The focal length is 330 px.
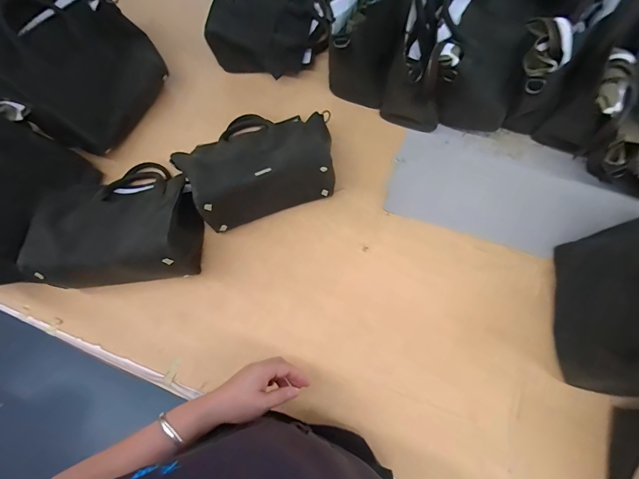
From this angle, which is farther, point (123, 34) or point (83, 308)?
point (123, 34)

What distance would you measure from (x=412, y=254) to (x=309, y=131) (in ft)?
0.953

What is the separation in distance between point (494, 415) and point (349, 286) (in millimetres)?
309

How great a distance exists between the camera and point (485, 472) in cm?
48.4

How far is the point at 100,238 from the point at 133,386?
1.392 metres

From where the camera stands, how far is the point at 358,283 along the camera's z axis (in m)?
0.593

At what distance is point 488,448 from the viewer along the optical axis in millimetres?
496

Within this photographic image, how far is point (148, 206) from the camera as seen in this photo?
595mm

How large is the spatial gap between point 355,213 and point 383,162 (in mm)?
122

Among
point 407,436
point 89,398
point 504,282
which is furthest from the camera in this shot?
point 89,398

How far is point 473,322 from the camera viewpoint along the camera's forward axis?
0.556 metres

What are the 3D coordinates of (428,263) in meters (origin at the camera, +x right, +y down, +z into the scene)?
(0.195, 0.044, 0.576)

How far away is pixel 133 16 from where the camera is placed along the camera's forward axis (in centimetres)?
70.6

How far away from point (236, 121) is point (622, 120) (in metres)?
0.675

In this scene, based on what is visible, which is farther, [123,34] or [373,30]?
[123,34]

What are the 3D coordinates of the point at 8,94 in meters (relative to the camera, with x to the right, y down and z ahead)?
(-0.515, -0.240, 0.561)

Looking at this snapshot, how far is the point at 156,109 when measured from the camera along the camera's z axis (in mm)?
725

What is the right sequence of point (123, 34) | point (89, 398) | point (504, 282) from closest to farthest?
1. point (504, 282)
2. point (123, 34)
3. point (89, 398)

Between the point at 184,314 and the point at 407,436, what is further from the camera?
the point at 184,314

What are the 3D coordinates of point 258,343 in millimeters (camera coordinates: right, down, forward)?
(-106, 181, 569)

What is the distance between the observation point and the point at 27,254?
1.678 ft

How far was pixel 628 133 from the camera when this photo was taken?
515mm

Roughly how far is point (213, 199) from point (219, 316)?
0.202m
